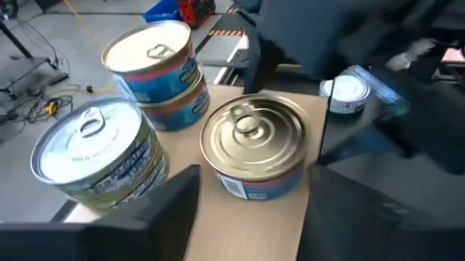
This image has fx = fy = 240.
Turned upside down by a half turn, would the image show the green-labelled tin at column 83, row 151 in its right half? yes
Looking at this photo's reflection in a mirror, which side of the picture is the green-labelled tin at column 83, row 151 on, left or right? right
